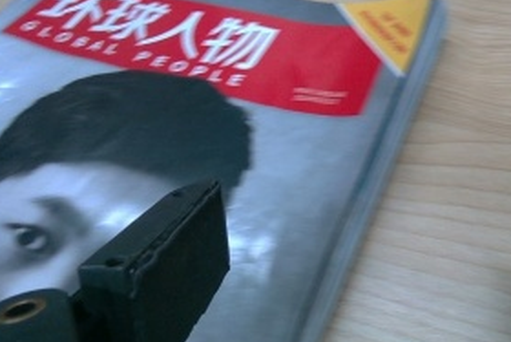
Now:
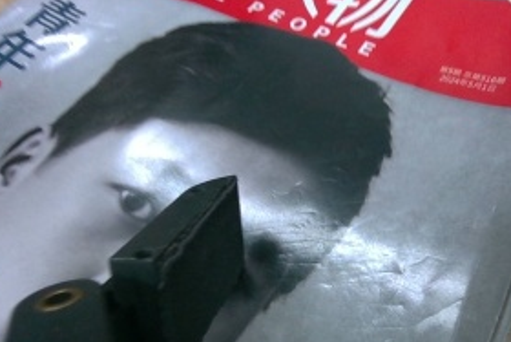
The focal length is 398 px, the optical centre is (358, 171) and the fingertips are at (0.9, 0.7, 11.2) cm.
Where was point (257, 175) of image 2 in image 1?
[139, 199]
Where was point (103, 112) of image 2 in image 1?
[2, 164]
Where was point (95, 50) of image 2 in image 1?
out of view
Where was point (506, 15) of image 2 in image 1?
[349, 39]
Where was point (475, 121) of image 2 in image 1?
[319, 130]
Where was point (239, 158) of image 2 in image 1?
[124, 186]
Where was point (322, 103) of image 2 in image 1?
[197, 132]
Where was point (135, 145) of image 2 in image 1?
[31, 188]
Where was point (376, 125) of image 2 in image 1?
[240, 144]
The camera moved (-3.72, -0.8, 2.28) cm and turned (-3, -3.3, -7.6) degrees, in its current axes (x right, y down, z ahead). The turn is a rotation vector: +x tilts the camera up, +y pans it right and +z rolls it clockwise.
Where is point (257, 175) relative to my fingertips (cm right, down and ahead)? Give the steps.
Match in image 1: (139, 199)
Lens distortion: small
With the camera's turn undone = (139, 199) rotated by (3, 3.3, 7.6) degrees = (168, 151)
Disparity in x = 168 - 257 = -89 px
Pixels from centre = 168 - 358 = -190 px
Depth = (focal length × move right - pixels from centre × move ahead) / disparity = (398 × (-3.72) - (-190) × 2.28) / (-89) = (-1480.56 - (-433.2)) / (-89) = -1047.36 / (-89) = 11.8 cm
Right of the camera = (x - centre x) × depth / focal length = (257 - 358) × 11.8 / 398 = -3.0 cm
Down from the camera = (y - centre y) × depth / focal length = (175 - 171) × 11.8 / 398 = 0.1 cm
From the fingertips = (right, down, depth) - fingertips = (-3.0, 0.1, 11.8) - (0.9, 0.7, 11.2) = (-3.9, -0.6, 0.6) cm
Would the fingertips close on that exact spot? maybe
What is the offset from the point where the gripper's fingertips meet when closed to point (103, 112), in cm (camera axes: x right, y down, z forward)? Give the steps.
Match in image 1: (2, 164)
Lens distortion: small
With the camera's turn undone = (2, 164) rotated by (3, 3.3, 7.6) degrees = (45, 100)
Disparity in x = 45 - 103 = -58 px
Pixels from centre = 45 - 358 = -313 px
Depth = (focal length × move right - pixels from centre × move ahead) / disparity = (398 × (-3.72) - (-313) × 2.28) / (-58) = (-1480.56 - (-713.64)) / (-58) = -766.92 / (-58) = 13.2 cm
Right of the camera = (x - centre x) × depth / focal length = (103 - 358) × 13.2 / 398 = -8.5 cm
Down from the camera = (y - centre y) × depth / focal length = (112 - 171) × 13.2 / 398 = -2.0 cm
From the fingertips = (right, down, depth) - fingertips = (-8.5, -2.0, 13.2) - (0.9, 0.7, 11.2) = (-9.4, -2.7, 2.0) cm
Would the fingertips close on that exact spot? no
